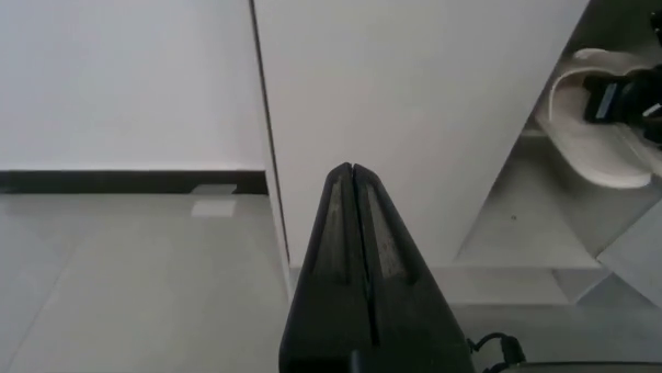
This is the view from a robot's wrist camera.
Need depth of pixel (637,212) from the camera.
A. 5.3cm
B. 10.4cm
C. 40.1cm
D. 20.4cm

C.

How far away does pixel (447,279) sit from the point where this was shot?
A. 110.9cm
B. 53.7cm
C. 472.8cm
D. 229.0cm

B.

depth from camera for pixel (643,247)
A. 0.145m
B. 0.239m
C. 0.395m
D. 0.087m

C.

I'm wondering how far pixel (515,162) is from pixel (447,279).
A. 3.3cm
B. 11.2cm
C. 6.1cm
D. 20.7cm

D.

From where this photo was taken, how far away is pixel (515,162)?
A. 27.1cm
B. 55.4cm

B.

